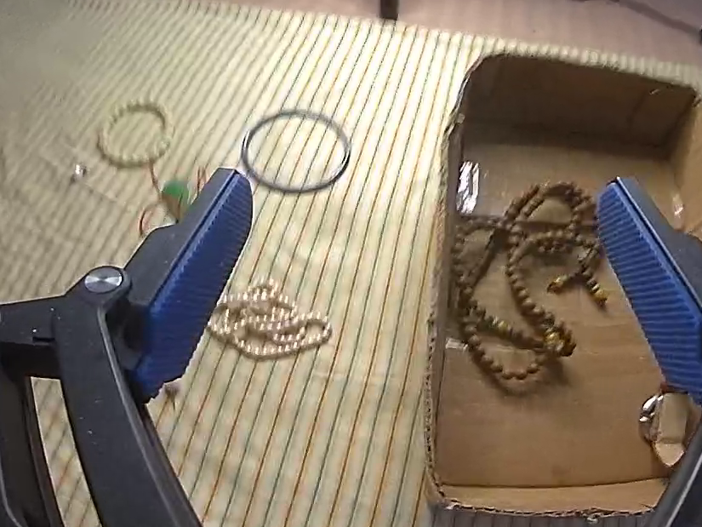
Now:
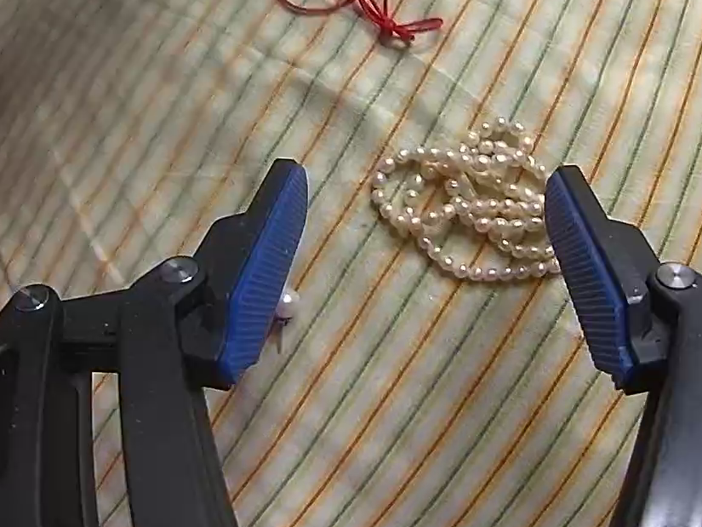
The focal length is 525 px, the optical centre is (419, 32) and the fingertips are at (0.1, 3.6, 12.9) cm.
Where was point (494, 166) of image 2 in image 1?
[261, 302]
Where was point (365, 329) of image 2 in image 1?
[215, 391]
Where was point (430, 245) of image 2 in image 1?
[239, 342]
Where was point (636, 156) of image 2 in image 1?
[336, 287]
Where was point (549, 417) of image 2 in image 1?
[323, 423]
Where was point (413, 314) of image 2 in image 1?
[238, 379]
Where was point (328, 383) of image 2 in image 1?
[203, 424]
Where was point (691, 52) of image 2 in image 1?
[361, 233]
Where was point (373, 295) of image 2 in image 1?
[215, 372]
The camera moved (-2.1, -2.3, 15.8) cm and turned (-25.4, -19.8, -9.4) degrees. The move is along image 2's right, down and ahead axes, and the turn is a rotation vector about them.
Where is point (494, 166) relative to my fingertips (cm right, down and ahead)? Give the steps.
Match in image 1: (261, 302)
Lens distortion: too large to triangulate
Depth ≈ 13.9 cm
Right of the camera ≈ 2.0 cm
Down from the camera ≈ 3.7 cm
From the fingertips = (right, down, depth) - fingertips = (2.0, 3.7, 13.9) - (0.1, 3.6, 12.9) = (1.9, 0.1, 1.0) cm
Between the fingers? maybe
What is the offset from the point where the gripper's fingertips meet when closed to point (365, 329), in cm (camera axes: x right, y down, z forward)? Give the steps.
Match in image 1: (215, 391)
Lens distortion: too large to triangulate
Depth ≈ 12.4 cm
Right of the camera ≈ -1.4 cm
Down from the camera ≈ 8.0 cm
From the fingertips = (right, down, depth) - fingertips = (-1.4, 8.0, 12.4) - (0.1, 3.6, 12.9) = (-1.5, 4.4, -0.5) cm
Between the fingers? no
